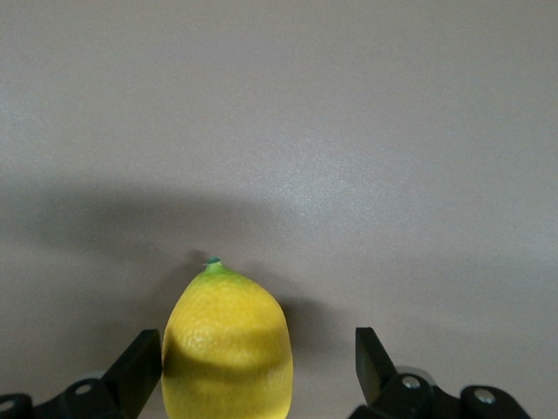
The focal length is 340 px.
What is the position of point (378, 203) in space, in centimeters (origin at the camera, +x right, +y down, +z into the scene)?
(5.7, -0.4, 19.7)

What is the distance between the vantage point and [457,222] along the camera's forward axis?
0.202 m

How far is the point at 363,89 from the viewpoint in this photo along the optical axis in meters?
0.193

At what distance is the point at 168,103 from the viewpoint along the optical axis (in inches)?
7.17

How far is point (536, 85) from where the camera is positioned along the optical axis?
0.205m

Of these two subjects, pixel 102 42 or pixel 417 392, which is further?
pixel 102 42

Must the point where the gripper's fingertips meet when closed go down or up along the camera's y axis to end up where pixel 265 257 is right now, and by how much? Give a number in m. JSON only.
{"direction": "up", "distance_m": 0.034}

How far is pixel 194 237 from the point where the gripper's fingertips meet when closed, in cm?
6.2

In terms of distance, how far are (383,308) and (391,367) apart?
8.6 cm

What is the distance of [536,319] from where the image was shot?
210 mm

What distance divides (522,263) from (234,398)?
0.623ft

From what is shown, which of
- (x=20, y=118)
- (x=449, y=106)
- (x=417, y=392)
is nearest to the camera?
(x=417, y=392)

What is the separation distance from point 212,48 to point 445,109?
14.0cm

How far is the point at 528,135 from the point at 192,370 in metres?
0.229

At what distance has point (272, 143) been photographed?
0.189 m

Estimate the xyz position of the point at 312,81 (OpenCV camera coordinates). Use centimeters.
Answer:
(1.8, -7.3, 19.0)

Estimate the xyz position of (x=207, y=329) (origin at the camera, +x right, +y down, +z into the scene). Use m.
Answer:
(-0.030, 0.049, 0.138)

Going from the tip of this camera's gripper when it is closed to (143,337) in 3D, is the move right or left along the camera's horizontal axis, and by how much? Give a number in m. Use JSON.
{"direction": "left", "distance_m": 0.046}

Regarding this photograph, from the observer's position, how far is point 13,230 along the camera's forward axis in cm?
17.6

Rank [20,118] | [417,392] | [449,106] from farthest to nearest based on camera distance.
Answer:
[449,106]
[20,118]
[417,392]

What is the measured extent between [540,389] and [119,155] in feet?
0.953

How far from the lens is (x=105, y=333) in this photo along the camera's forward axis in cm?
18.3

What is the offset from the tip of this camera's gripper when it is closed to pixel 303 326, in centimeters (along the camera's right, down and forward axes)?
(2.4, 0.7, 3.1)

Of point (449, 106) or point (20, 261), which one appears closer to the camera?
point (20, 261)

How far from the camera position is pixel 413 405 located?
0.094 metres

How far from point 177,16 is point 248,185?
0.099 meters
